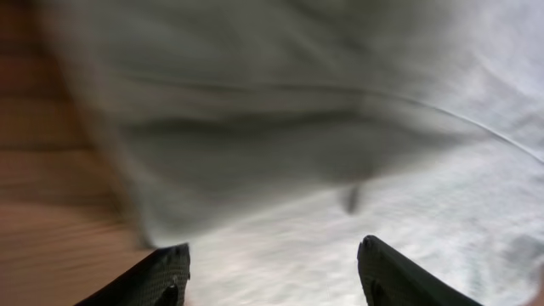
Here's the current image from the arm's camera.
Query: what is distance of point x=396, y=127 to the camera
1. 3.5 centimeters
2. 8.6 centimeters
3. 2.2 centimeters
4. 5.5 centimeters
Result: 2
Query: what is distance of point x=193, y=276 to the camera
1. 10.1 centimeters
2. 21.5 centimeters
3. 2.2 centimeters
4. 4.8 centimeters
Result: 1
Query: what is distance of point x=260, y=148 to the camera
1. 8.1 centimeters
2. 1.8 centimeters
3. 17.1 centimeters
4. 3.8 centimeters
Result: 1
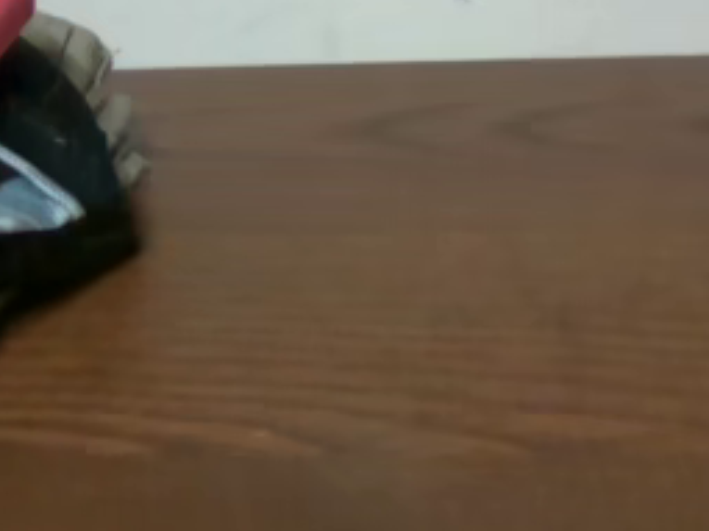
Query: what is distance of point x=507, y=376 to the camera
1. 83.1 centimeters
2. 54.1 centimeters
3. 35.2 centimeters
4. 127.7 centimeters
Result: 3
Query: what is distance of point x=248, y=134 to the camera
1. 53.2 centimeters
2. 322.5 centimeters
3. 176.8 centimeters
4. 97.0 centimeters
Result: 1
Query: what is distance of point x=134, y=226 to the camera
1. 45.5 centimeters
2. 181.3 centimeters
3. 90.8 centimeters
4. 22.8 centimeters
Result: 1
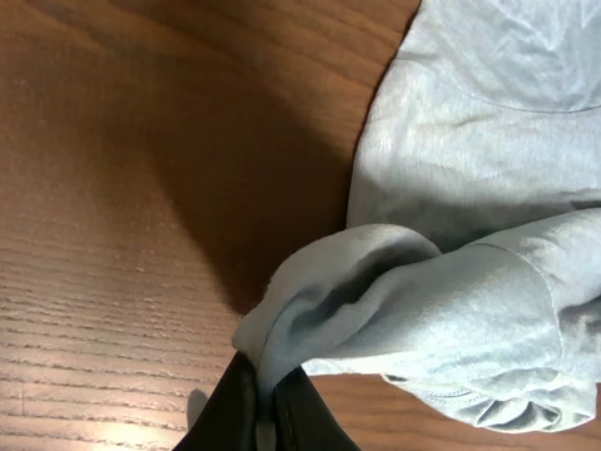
Query: what is distance of point x=485, y=391 to the camera
1. 7.4 centimeters
2. 23.6 centimeters
3. 16.0 centimeters
4. 10.9 centimeters
Result: 2
Query: what is distance of point x=16, y=117 to the camera
1. 26.7 centimeters
2. 15.4 centimeters
Result: 2
Query: what is distance of point x=179, y=62 to the camera
1. 74.9 centimeters
2. 17.9 centimeters
3. 153.2 centimeters
4. 36.6 centimeters
Result: 2
